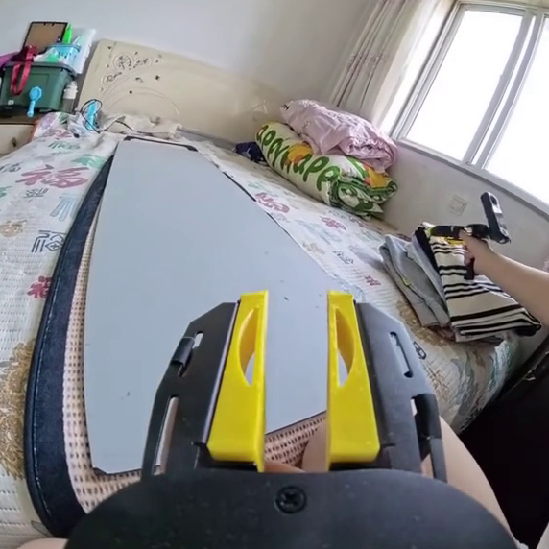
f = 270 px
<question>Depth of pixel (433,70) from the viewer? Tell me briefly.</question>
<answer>The depth of pixel (433,70) is 1819 millimeters.</answer>
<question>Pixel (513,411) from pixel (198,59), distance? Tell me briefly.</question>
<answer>The actual distance between pixel (513,411) and pixel (198,59) is close to 3197 millimeters.</answer>
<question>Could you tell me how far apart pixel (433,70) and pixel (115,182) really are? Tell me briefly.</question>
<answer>The straight-line distance between pixel (433,70) and pixel (115,182) is 2771 millimeters.</answer>
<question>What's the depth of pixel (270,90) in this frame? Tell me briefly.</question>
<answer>Pixel (270,90) sits 2409 millimeters from the camera.</answer>
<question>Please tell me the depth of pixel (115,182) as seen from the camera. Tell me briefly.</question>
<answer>The estimated depth of pixel (115,182) from the camera is 749 millimeters.</answer>
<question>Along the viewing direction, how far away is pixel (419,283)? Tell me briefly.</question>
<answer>Along the camera's viewing axis, pixel (419,283) is 797 millimeters out.</answer>
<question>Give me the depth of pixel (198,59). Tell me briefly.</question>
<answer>The depth of pixel (198,59) is 1986 millimeters.</answer>
